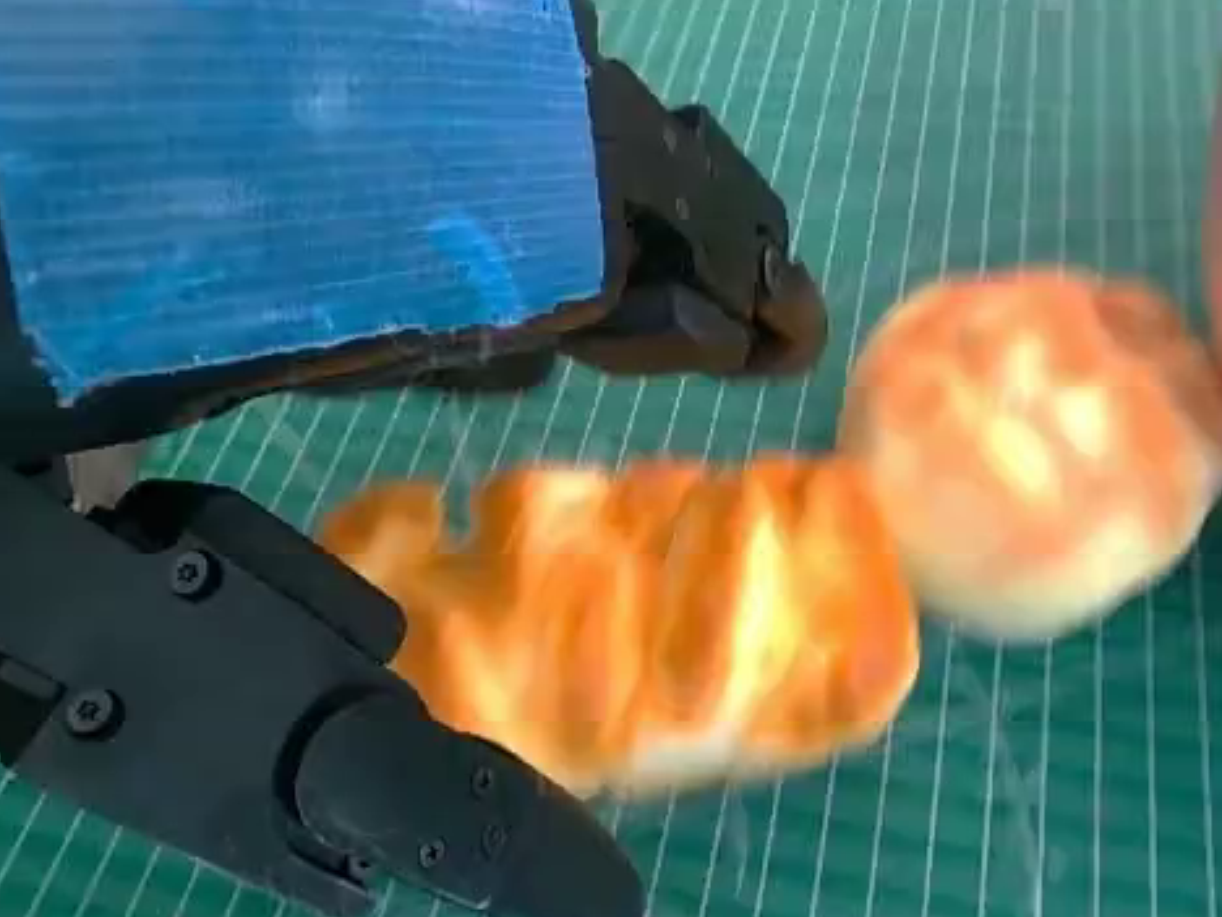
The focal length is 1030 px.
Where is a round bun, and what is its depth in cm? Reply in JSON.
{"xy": [1037, 416], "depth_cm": 18.3}
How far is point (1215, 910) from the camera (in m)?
0.177
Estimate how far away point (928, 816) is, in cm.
19.0
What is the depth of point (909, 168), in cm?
28.4
